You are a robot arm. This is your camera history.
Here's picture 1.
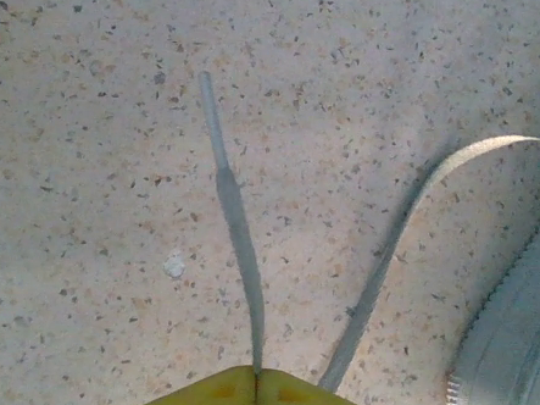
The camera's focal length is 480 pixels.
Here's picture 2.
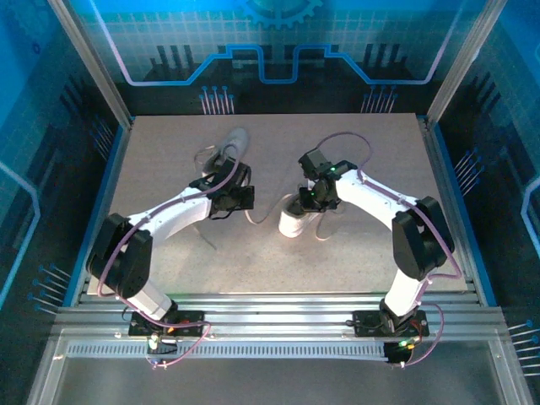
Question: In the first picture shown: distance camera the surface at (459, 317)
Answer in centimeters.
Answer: 20 centimetres

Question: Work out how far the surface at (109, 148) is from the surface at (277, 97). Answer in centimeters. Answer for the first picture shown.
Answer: 7 centimetres

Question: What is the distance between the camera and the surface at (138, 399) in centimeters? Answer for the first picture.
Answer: 17 centimetres

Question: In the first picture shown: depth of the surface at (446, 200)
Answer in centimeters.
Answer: 21 centimetres

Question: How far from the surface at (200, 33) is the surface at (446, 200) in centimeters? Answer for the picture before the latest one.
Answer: 12 centimetres

